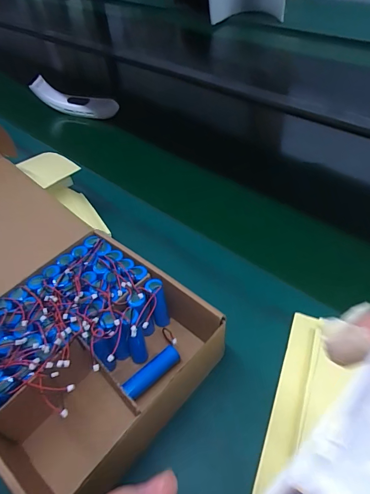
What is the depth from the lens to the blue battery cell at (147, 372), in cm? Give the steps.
Edge pixels: (126, 395), (177, 351)
True span parallel to the image plane ≈ 6.7 cm
Apparent span = √((177 - 126)² + (395 - 351)²) = 67 px
Focal length ≈ 340 px
Distance = focal length · true span / apparent span = 340 · 6.7 / 67 = 34.0 cm
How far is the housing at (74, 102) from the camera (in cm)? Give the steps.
Edge pixels: (28, 85), (116, 114)
True span parallel to the image plane ≈ 20.9 cm
Apparent span = √((116 - 28)² + (114 - 85)²) = 93 px
Distance = focal length · true span / apparent span = 340 · 20.9 / 93 = 76.4 cm
